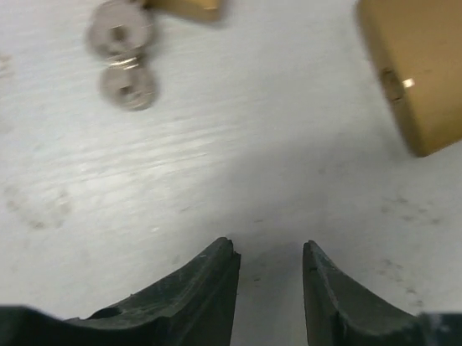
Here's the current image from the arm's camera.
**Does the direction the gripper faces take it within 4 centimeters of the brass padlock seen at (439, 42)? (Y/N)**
N

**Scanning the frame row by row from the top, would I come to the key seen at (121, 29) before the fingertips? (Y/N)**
Y

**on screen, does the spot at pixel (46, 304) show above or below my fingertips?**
below

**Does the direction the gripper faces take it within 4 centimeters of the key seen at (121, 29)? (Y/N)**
N

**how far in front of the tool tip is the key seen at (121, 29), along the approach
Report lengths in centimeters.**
4.9 centimeters

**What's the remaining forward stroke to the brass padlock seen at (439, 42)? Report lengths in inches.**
1.9 inches

